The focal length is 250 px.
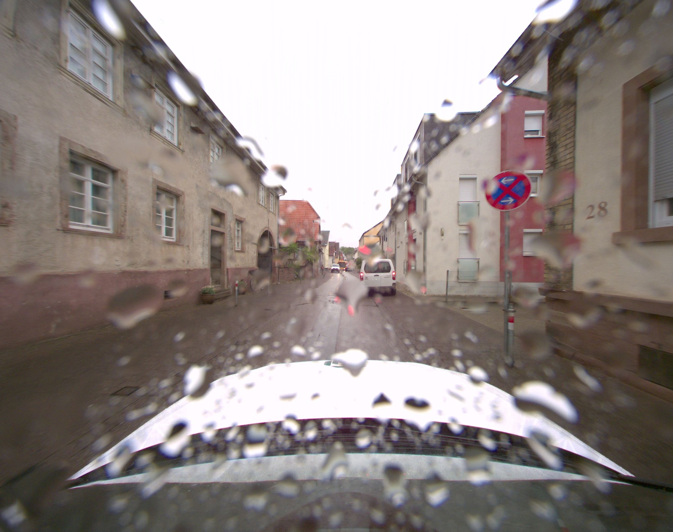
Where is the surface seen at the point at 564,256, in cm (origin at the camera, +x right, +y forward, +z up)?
(361, 407, 13)

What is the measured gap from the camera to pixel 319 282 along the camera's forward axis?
2167 centimetres

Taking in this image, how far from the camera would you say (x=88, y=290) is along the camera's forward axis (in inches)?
199

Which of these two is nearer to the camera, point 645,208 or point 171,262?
point 645,208

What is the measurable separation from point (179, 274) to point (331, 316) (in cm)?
485

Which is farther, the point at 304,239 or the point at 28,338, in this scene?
the point at 304,239

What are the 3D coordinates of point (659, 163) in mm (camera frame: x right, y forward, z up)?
(3826, 3025, 1199)

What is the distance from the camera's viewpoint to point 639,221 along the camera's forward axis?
3162 mm

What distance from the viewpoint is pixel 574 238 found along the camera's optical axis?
13.0 ft

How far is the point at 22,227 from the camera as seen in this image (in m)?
4.09

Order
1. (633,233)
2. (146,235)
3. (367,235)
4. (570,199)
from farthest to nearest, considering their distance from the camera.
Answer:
(367,235) > (146,235) > (570,199) > (633,233)

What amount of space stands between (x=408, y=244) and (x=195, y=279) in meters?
13.3

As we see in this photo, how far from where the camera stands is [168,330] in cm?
551

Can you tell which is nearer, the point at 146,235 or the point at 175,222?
the point at 146,235

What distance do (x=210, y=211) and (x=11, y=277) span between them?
6156mm

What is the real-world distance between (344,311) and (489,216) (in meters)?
9.40

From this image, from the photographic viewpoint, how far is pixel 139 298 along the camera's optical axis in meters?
6.33

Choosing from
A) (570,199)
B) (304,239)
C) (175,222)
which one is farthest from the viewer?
(304,239)

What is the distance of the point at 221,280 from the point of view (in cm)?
1090

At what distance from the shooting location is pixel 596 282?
363 cm

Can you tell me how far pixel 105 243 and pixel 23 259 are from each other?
57.3 inches

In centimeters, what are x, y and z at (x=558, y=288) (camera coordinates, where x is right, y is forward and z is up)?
(361, 418, -39)

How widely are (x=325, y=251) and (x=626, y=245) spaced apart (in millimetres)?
60682
